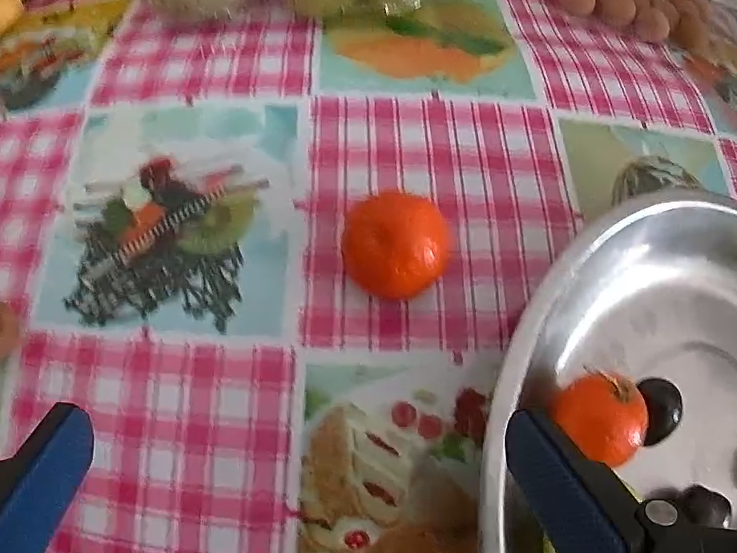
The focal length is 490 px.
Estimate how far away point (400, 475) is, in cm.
16.1
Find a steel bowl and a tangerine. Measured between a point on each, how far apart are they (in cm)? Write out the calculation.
Steel bowl: at (682, 285), depth ≈ 17.4 cm
Tangerine: at (393, 235), depth ≈ 16.3 cm
Gap in the image plane ≈ 14.6 cm
Depth gap = 17.4 - 16.3 = 1.1 cm
Straight-line distance = √(gap in the image plane² + depth gap²) = √(14.6² + 1.1²) = 14.6 cm
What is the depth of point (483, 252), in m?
0.19
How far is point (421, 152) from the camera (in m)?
0.21
